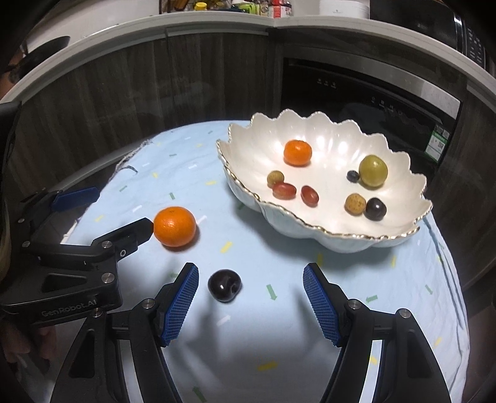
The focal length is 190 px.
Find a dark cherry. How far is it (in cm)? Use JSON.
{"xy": [224, 284], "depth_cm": 14.7}
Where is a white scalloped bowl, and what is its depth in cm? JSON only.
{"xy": [248, 149], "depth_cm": 27.5}
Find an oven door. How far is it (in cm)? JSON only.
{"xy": [371, 93], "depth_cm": 34.8}
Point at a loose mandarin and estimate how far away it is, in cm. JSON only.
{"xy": [175, 226], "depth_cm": 17.4}
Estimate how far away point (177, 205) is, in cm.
23.6
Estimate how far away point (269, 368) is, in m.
0.113
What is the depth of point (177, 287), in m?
0.086
